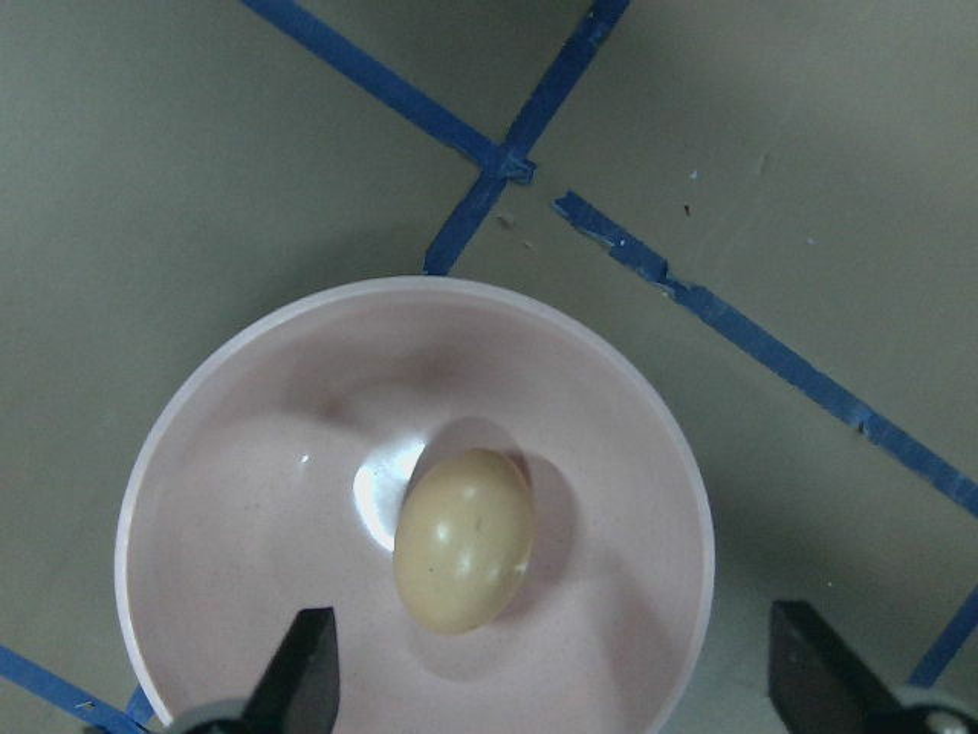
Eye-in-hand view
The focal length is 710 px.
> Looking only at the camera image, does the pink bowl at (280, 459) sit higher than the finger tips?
Yes.
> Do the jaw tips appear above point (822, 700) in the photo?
Yes.
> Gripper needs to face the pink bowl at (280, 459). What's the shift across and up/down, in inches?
3.0 to the left; 1.0 up
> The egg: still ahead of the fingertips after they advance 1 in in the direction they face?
Yes.
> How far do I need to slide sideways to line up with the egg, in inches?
0.8 to the left
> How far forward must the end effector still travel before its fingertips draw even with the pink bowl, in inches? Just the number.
2.2
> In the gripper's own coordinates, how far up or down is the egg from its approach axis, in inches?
0.4 up
